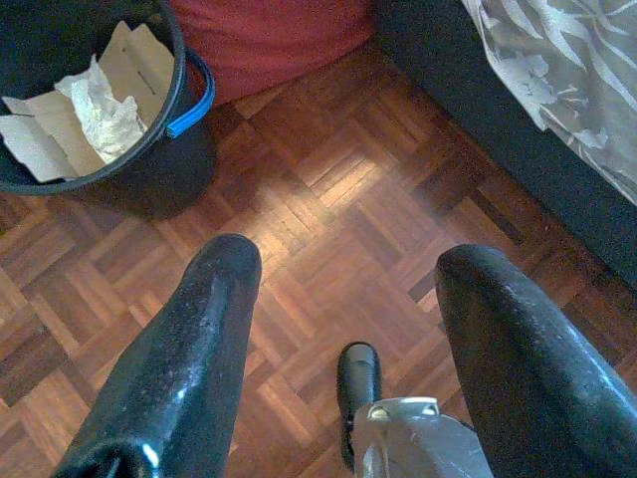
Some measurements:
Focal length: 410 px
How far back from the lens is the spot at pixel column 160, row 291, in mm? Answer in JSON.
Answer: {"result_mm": 695}
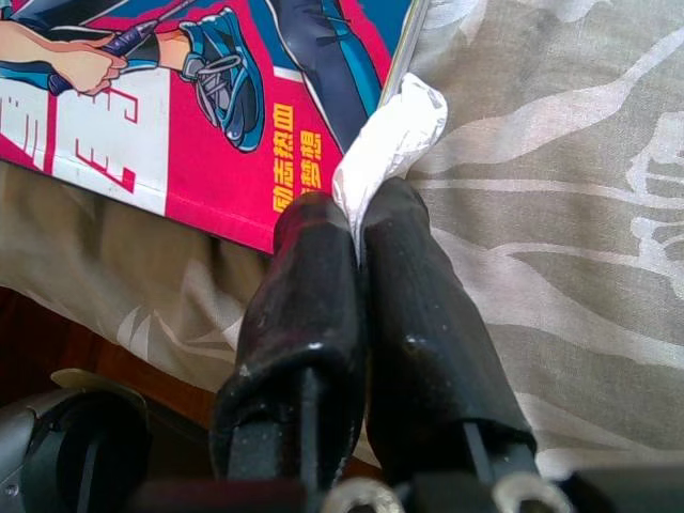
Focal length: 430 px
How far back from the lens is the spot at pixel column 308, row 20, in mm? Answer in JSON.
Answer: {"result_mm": 111}
